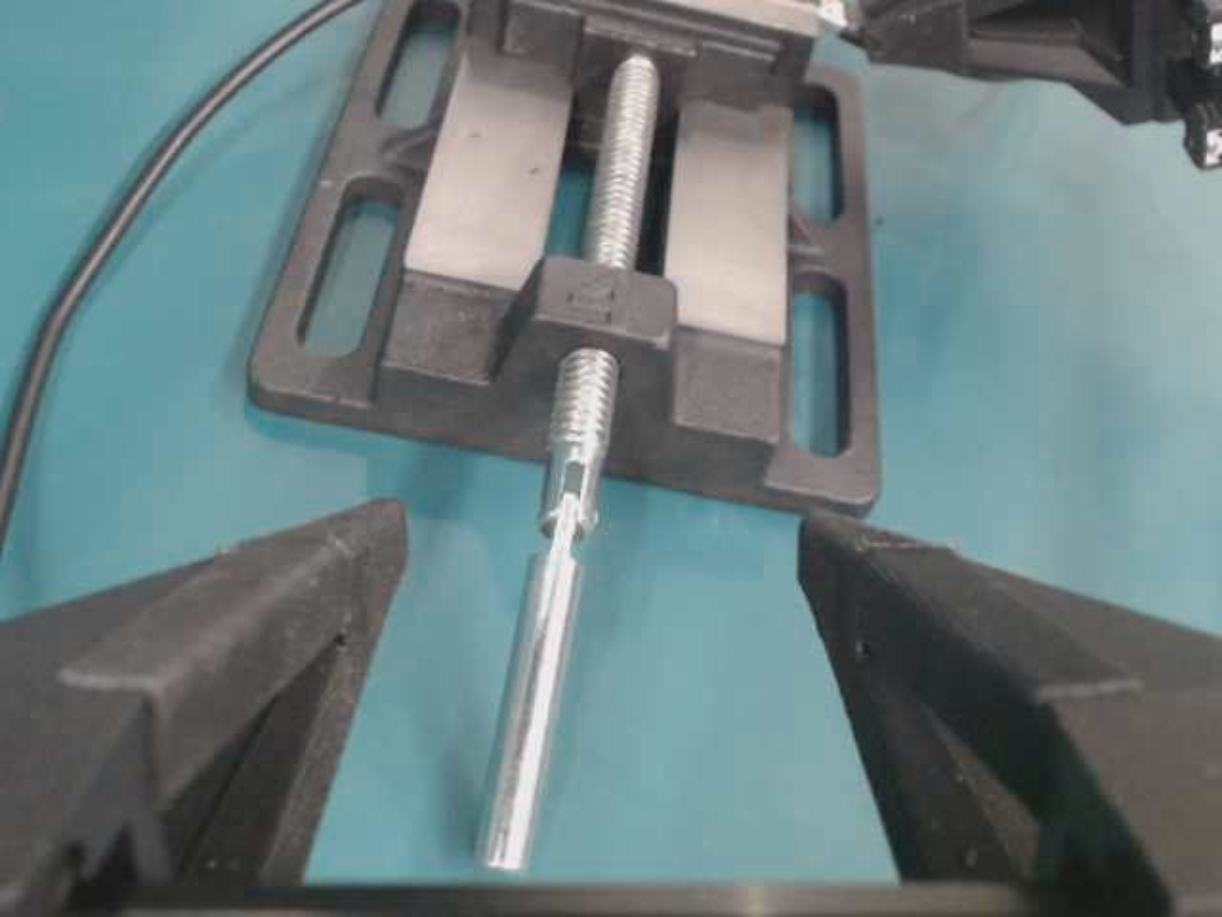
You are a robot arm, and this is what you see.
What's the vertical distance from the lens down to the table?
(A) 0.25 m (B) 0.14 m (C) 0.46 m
A
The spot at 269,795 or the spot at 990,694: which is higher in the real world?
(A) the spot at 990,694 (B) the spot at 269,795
A
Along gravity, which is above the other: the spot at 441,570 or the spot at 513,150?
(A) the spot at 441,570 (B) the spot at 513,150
B
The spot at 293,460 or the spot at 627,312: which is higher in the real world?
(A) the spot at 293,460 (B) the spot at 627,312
B
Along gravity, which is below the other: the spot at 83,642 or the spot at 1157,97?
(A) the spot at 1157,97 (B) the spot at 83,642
A
